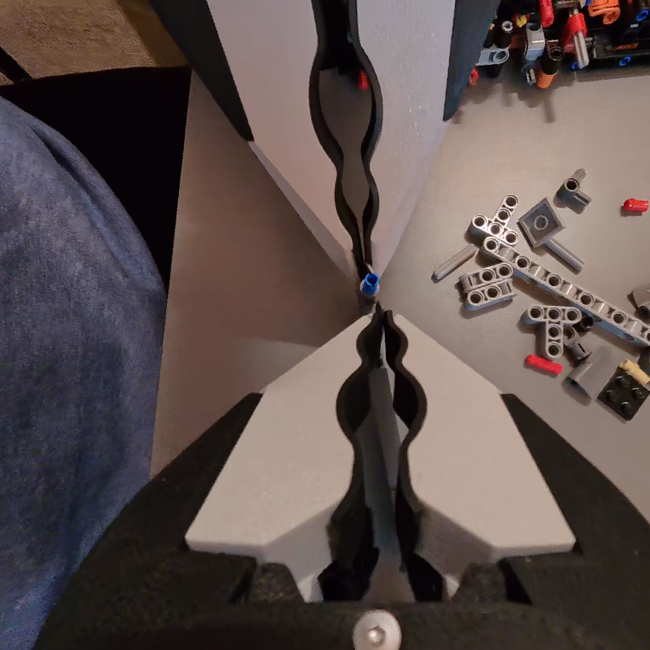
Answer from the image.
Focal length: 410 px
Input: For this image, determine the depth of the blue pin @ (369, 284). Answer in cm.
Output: ~14.6 cm
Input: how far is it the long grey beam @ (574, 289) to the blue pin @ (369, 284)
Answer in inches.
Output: ~3.8 in
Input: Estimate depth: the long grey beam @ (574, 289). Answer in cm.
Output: ~16.8 cm
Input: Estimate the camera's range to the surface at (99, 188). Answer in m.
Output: ~0.262 m
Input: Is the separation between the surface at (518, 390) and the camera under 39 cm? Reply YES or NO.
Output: YES
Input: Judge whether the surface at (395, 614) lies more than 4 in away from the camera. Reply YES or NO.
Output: NO
